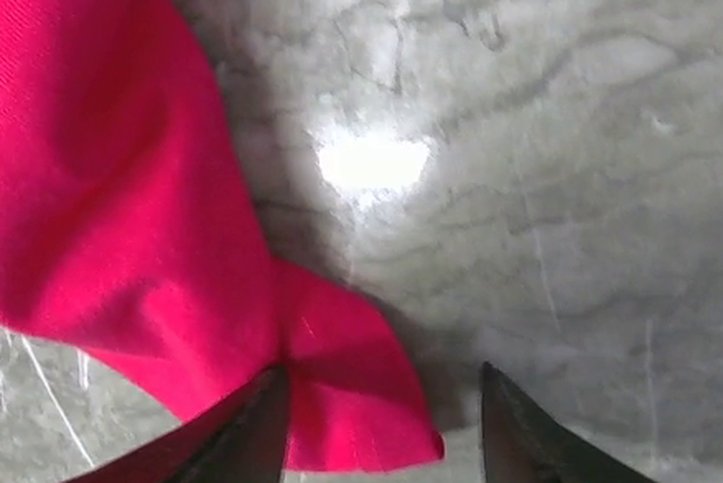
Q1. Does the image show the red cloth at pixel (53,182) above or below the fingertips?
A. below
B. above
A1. B.

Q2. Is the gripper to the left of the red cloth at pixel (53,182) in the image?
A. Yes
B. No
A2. B.

